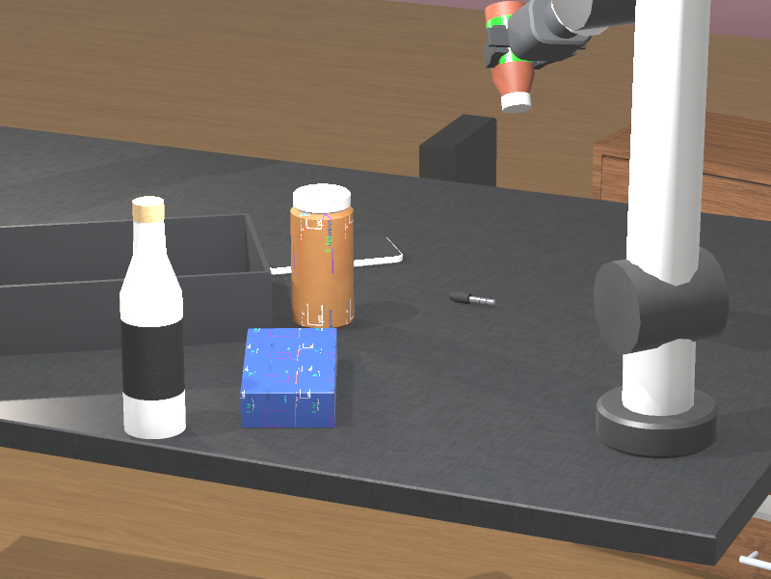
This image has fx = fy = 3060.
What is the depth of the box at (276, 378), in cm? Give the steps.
True size ≈ 9.2 cm
Edge pixels: (242, 378), (335, 378)
Apparent size = 335 - 242 = 93 px
Distance = focal length · true size / apparent size = 3060 · 9.2 / 93 = 302.7 cm
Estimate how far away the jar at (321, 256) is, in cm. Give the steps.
True size ≈ 15.0 cm
Edge pixels: (321, 184), (321, 327)
Apparent size = 327 - 184 = 143 px
Distance = focal length · true size / apparent size = 3060 · 15.0 / 143 = 321.0 cm
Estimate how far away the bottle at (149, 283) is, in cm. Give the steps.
True size ≈ 23.6 cm
Edge pixels: (147, 196), (155, 438)
Apparent size = √((155 - 147)² + (438 - 196)²) = 242 px
Distance = focal length · true size / apparent size = 3060 · 23.6 / 242 = 298.4 cm
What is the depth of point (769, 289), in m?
3.351
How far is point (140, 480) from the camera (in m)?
4.987
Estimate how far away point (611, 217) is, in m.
3.587
